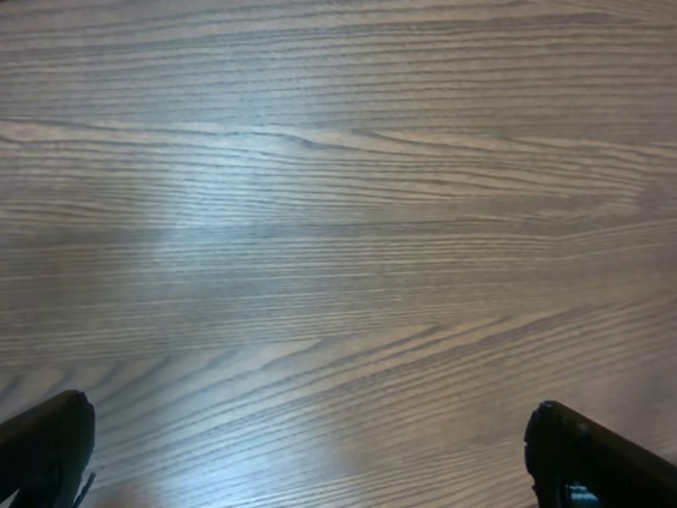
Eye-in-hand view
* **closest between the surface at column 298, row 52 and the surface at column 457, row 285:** the surface at column 298, row 52
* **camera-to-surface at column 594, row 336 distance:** 48.1 centimetres
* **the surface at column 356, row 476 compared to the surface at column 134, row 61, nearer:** the surface at column 134, row 61
